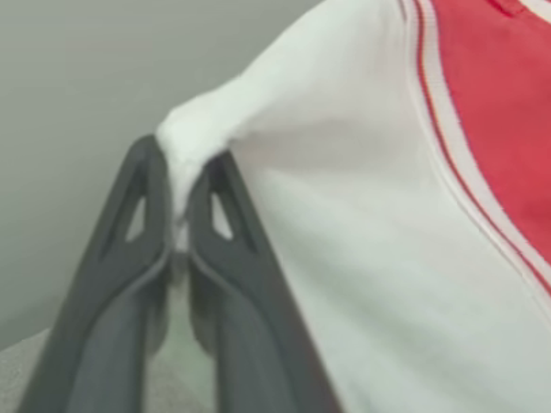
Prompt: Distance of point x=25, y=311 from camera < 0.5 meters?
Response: No

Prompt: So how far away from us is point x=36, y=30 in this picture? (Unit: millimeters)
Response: Estimated at 496 millimeters.

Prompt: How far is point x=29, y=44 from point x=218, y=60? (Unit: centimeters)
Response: They're about 17.0 centimeters apart.

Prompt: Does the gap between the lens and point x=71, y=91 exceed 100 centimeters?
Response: No

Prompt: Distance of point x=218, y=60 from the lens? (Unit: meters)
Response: 0.588 meters or so.

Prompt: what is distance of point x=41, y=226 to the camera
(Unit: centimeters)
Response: It's 63.2 centimeters away.

